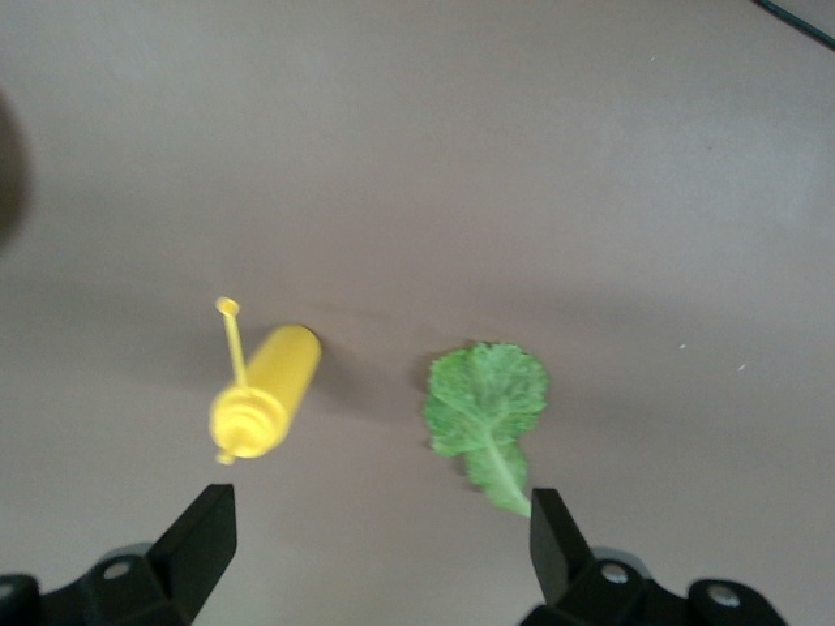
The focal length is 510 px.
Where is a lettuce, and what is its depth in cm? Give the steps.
Position in the image: (488, 387)
Opposite edges: (473, 482), (492, 345)
Span in pixels = √((492 − 473)² + (482 − 345)²) = 138 px
Physical span ≈ 13.4 cm
Distance from the camera = focal length × physical span / span in pixels = 510 × 13.4 / 138 = 49.5 cm
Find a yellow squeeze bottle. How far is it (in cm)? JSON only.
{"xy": [253, 411], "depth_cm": 31.5}
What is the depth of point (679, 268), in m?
0.444
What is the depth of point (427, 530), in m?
0.520
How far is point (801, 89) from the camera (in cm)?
40.4
